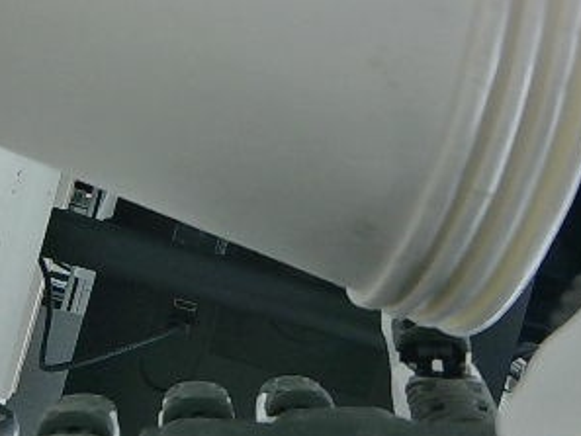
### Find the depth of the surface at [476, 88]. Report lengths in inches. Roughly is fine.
approx. 5 inches

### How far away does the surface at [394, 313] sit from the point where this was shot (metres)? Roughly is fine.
approx. 0.16 metres

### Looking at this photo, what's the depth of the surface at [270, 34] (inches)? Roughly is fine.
approx. 5 inches

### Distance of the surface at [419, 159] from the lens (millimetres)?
approx. 138 millimetres

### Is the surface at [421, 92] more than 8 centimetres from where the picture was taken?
yes

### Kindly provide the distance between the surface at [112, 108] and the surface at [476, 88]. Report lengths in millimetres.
approx. 56 millimetres

